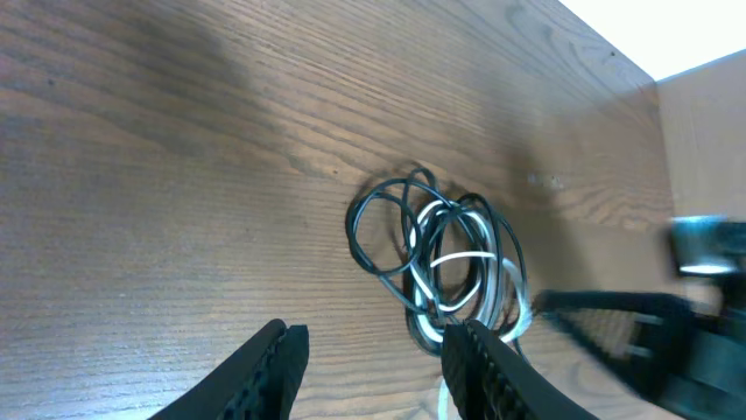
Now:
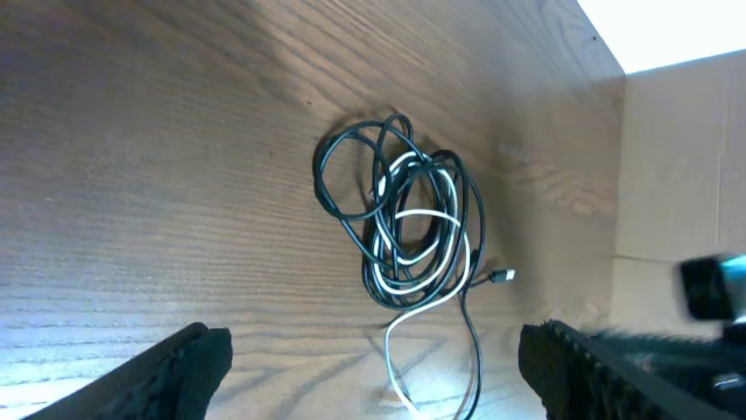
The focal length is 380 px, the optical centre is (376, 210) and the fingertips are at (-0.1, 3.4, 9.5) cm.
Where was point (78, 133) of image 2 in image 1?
[141, 234]
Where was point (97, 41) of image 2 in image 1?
[151, 155]
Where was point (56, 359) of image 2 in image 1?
out of view
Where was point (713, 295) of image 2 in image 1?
out of view
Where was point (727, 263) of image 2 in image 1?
out of view
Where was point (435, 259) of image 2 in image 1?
[479, 301]
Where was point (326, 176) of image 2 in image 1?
[359, 236]
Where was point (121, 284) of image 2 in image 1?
[185, 362]
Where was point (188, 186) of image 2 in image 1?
[234, 265]
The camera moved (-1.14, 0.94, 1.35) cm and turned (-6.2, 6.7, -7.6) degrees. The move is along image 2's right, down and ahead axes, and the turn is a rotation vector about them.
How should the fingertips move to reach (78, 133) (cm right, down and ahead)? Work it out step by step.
Same point in image 1: (141, 234)
Lens distortion: small
Without the rotation = (141, 234) rotated by (6.2, -6.7, 7.6) degrees = (75, 156)
Shift in y = 156 - 133 = 23 px
Pixels from centre = 156 - 210 = -54 px
Depth = (focal length * move down - pixels from centre * move ahead) / shift = (380 * 0.94 - (-54) * 1.35) / 23 = (357.2 - (-72.9)) / 23 = 430.1 / 23 = 18.7 cm
Right of the camera: about -14.9 cm
Down from the camera: about -3.8 cm
From the fingertips = (right, down, depth) - fingertips = (-14.9, -3.8, 18.7) - (-0.1, 3.4, 9.5) = (-14.8, -7.2, 9.2) cm
If I closed now, would that point be between the fingertips? no
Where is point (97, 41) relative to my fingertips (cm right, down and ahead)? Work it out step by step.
Same point in image 1: (151, 155)
Lens distortion: small
Without the rotation = (151, 155) rotated by (6.2, -6.7, 7.6) degrees = (92, 70)
Shift in y = 70 - 41 = 29 px
Pixels from centre = 70 - 210 = -140 px
Depth = (focal length * move down - pixels from centre * move ahead) / shift = (380 * 0.94 - (-140) * 1.35) / 29 = (357.2 - (-189)) / 29 = 546.2 / 29 = 18.8 cm
Right of the camera: about -14.0 cm
Down from the camera: about -8.5 cm
From the fingertips = (right, down, depth) - fingertips = (-14.0, -8.5, 18.8) - (-0.1, 3.4, 9.5) = (-13.9, -11.9, 9.3) cm
If I closed now, would that point be between the fingertips? no
